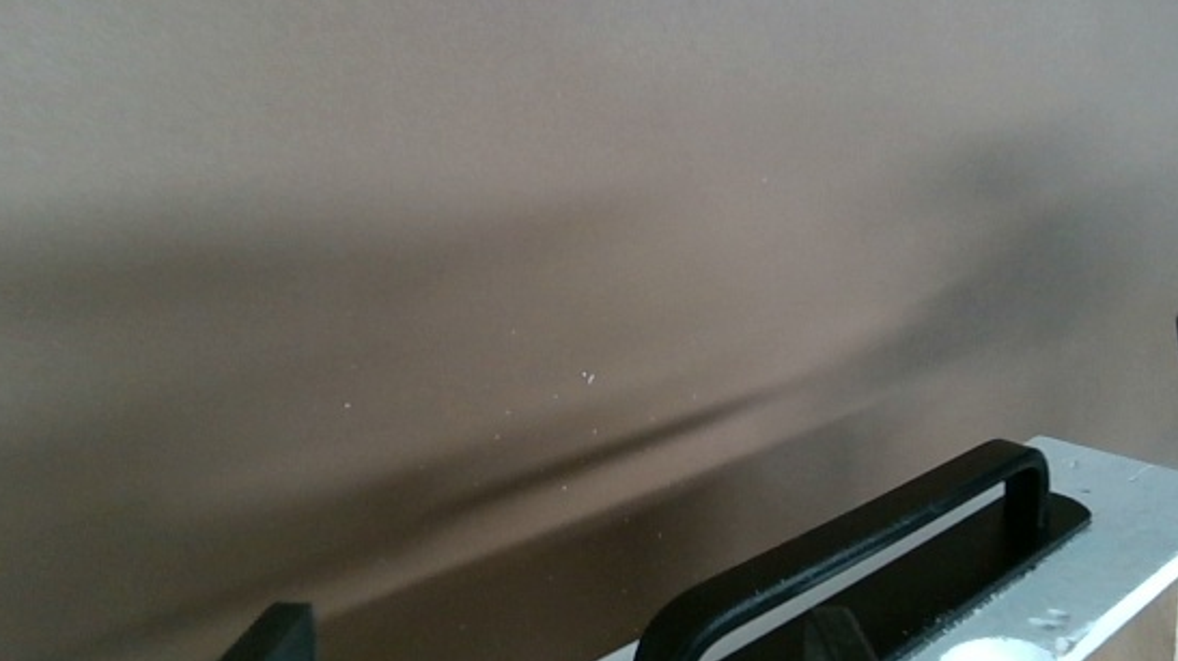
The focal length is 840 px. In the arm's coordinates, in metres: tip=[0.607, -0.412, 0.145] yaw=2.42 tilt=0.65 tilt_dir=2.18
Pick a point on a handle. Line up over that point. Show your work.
Handle: at (698, 627)
Going straight down, the gripper lands at: (339, 432)
Offset right in the image ≈ 0.038 m
Offset up in the image ≈ -0.017 m
Image right, in the arm's axes = (cos(yaw), sin(yaw)) = (cos(2.42), sin(2.42)) = (-0.751, 0.661)
Image up, in the arm's axes = (-sin(yaw), cos(yaw)) = (-0.661, -0.751)
Move = offset right · image right + offset up · image up = 0.038 · (-0.751, 0.661) + (-0.017) · (-0.661, -0.751) = (-0.017, 0.038) m
New position = tip + move = (0.607, -0.412) + (-0.017, 0.038) = (0.590, -0.374) m
Length of the move = √((-0.017)² + 0.038²) = 0.042 m
Lined up before moving (within 0.02 m)? 0.042 ≥ 0.02, so no
